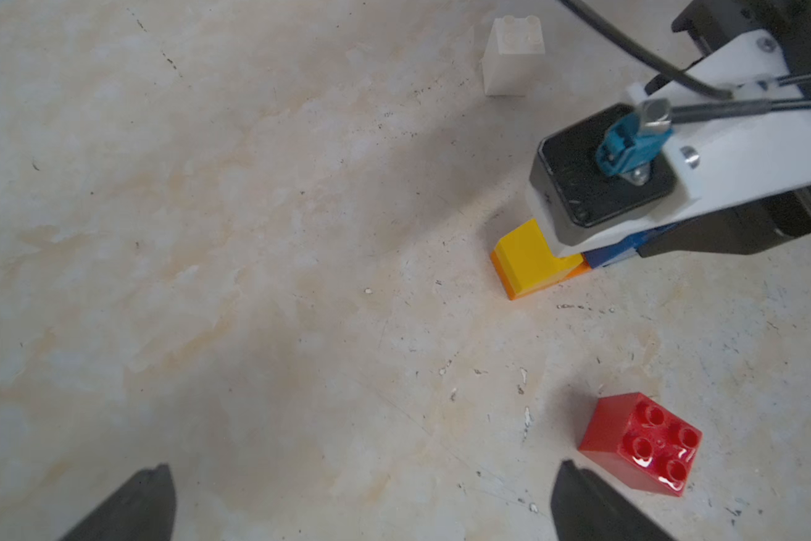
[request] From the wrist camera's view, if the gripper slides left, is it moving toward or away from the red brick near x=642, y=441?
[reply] away from
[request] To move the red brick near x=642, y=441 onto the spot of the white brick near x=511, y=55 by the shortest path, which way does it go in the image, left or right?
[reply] left
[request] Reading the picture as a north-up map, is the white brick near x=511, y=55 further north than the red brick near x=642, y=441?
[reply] yes
